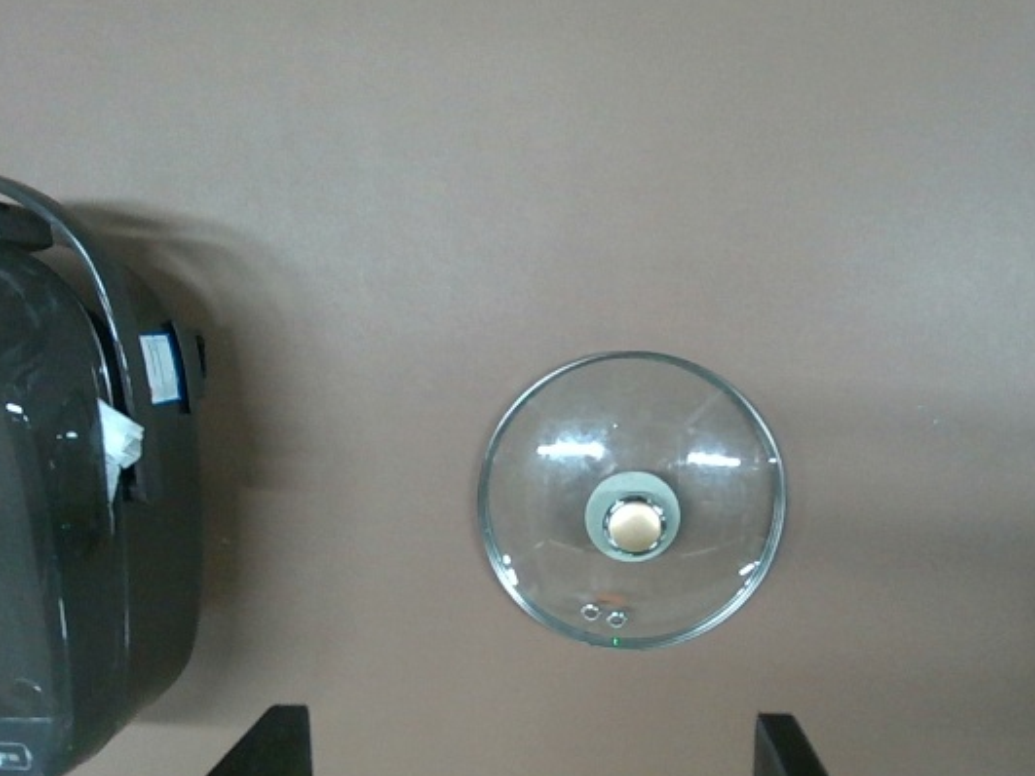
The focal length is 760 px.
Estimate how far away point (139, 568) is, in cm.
47.4
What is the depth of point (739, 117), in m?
0.546
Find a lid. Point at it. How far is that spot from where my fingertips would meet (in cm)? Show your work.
Where the fingertips would meet: pixel (533, 754), depth: about 16.4 cm
Lid: pixel (634, 504), depth: about 54.2 cm
Ahead = object depth - fingertip depth = 54.2 - 16.4 = 37.8 cm
Right of the fingertips: about 4.8 cm
Down from the fingertips: about -3.7 cm
Straight-line distance = sqrt(ahead^2 + right^2 + down^2) = sqrt(37.8^2 + 4.8^2 + (-3.7)^2) = 38.3 cm
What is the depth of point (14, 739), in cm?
44.0
